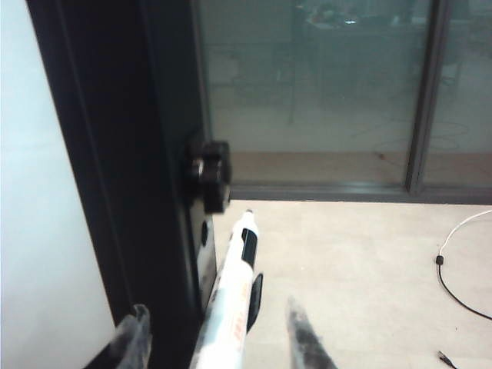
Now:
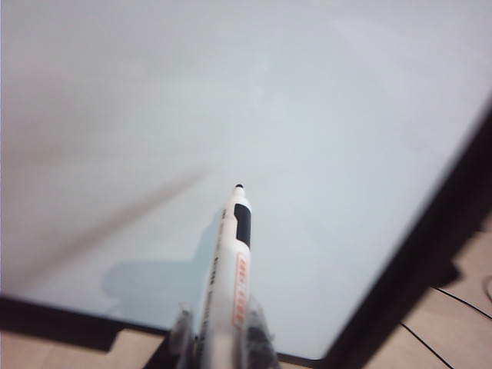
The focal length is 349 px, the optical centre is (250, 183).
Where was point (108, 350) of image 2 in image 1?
out of view
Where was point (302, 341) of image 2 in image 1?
out of view
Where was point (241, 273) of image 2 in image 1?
moved
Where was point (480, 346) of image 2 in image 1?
out of view
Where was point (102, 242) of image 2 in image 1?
out of view
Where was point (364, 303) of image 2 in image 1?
out of view
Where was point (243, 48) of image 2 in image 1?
out of view
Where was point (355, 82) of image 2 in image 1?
out of view
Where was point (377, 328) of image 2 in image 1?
out of view
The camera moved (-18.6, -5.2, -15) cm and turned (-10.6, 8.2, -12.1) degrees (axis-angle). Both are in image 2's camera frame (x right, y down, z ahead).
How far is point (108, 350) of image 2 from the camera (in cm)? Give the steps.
Same point in image 1: out of view, so can't triangulate
Depth ≈ 35.0 cm
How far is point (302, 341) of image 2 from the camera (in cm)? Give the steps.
Same point in image 1: out of view, so can't triangulate
Depth ≈ 35.6 cm
